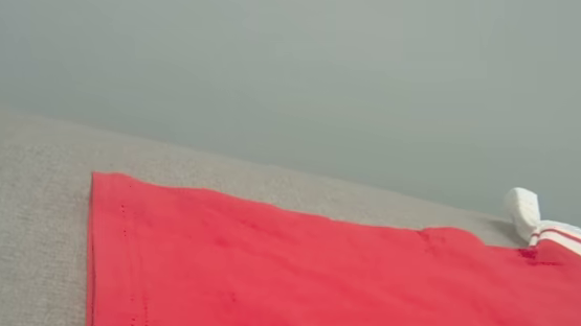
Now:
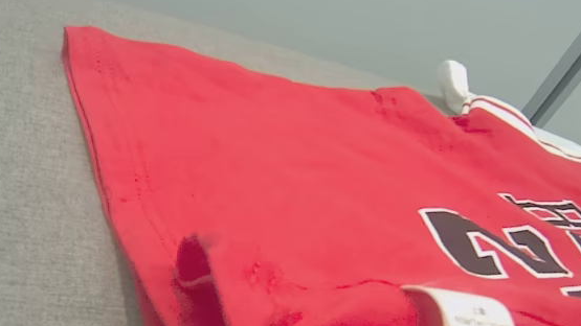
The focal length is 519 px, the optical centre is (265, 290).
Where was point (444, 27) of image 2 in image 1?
[507, 134]
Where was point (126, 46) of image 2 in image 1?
[163, 190]
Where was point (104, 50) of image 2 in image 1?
[138, 196]
